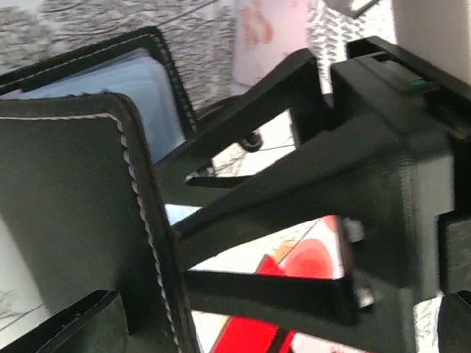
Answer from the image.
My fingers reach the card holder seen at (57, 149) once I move 0.049 m to the left, 0.034 m up and 0.012 m forward.
